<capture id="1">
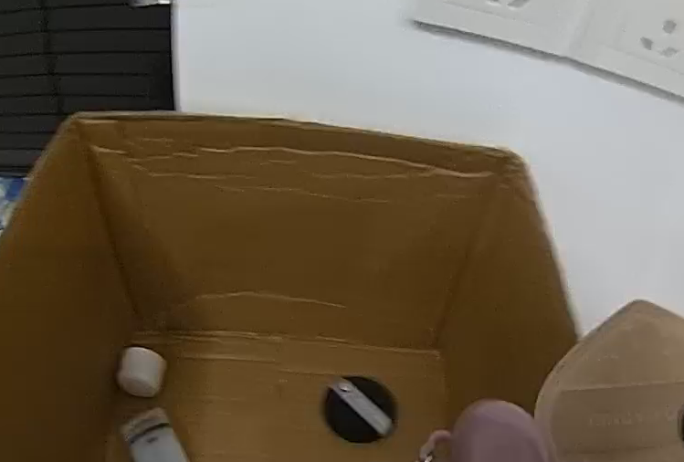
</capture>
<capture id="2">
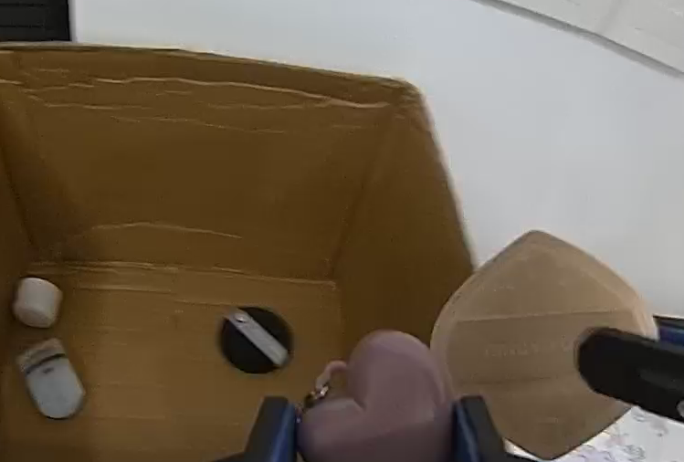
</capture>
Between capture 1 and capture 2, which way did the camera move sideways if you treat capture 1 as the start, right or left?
Right.

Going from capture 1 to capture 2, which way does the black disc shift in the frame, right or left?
Left.

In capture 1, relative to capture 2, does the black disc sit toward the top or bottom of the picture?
Bottom.

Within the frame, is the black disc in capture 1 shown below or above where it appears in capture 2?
Below.

